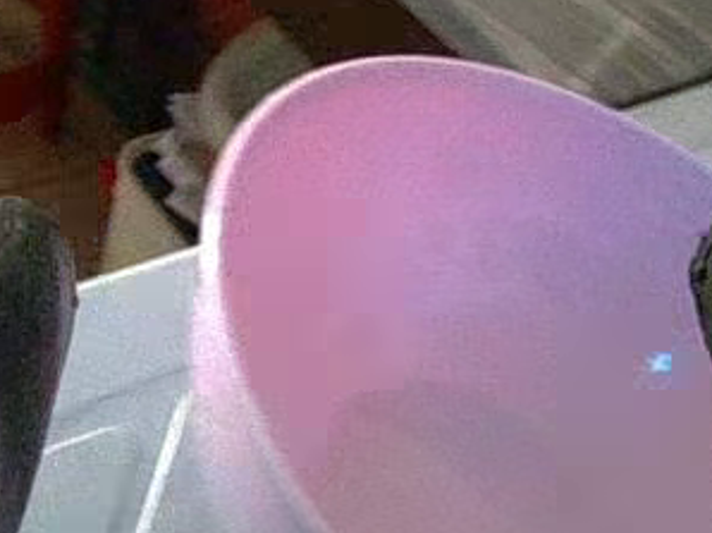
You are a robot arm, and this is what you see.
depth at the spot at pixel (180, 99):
979 mm
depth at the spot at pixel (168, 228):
923 mm
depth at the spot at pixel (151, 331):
189 mm
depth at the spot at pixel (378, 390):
204 mm
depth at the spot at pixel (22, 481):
88 mm
